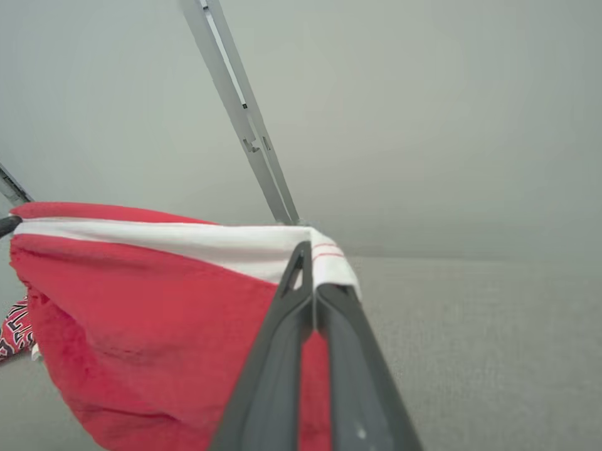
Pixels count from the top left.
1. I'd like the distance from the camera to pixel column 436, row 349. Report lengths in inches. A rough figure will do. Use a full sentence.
The camera sees pixel column 436, row 349 at a depth of 15 inches.
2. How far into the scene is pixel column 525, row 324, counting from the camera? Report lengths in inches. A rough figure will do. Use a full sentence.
As far as I can tell, pixel column 525, row 324 is 15 inches from the camera.
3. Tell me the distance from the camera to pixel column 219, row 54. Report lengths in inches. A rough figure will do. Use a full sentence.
Pixel column 219, row 54 lies at roughly 25 inches from the camera.
